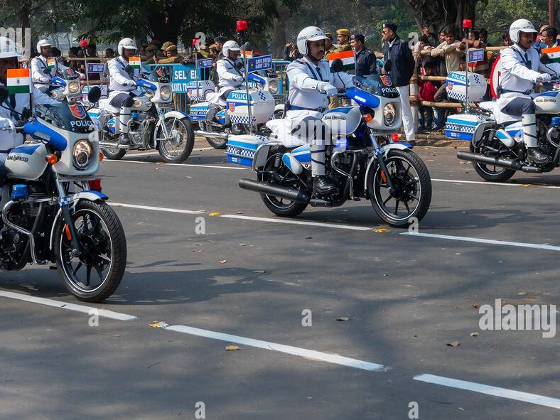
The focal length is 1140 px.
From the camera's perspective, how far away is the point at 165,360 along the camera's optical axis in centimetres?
687

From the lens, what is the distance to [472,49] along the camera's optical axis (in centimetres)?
1862

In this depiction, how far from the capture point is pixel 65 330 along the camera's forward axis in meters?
7.70

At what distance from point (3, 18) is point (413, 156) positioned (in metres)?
42.4

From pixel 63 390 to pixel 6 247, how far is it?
2.77 m

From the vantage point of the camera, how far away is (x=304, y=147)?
1174 centimetres

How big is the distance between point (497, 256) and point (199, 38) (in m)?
15.2

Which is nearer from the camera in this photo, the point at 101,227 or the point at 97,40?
the point at 101,227

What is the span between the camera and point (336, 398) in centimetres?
602

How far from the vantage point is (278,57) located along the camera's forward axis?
65.0m

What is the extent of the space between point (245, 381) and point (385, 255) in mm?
3695

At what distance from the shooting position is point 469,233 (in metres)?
10.8

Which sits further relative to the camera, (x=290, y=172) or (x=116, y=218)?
(x=290, y=172)

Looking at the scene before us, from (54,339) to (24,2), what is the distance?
91.3 feet

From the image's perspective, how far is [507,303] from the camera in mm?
7963

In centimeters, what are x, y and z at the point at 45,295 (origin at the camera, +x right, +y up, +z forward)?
(-178, -65, 877)

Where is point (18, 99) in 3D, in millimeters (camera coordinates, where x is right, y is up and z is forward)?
(-2042, 860, 8948)

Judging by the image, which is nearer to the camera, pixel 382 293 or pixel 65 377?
pixel 65 377

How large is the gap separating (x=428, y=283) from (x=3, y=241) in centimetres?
328

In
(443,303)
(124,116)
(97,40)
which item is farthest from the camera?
(97,40)

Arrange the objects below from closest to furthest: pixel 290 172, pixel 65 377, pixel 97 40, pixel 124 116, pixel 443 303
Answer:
pixel 65 377 < pixel 443 303 < pixel 290 172 < pixel 124 116 < pixel 97 40

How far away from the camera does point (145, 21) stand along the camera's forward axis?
102 feet

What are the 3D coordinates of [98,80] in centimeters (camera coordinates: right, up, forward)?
(-370, 264, 2333)
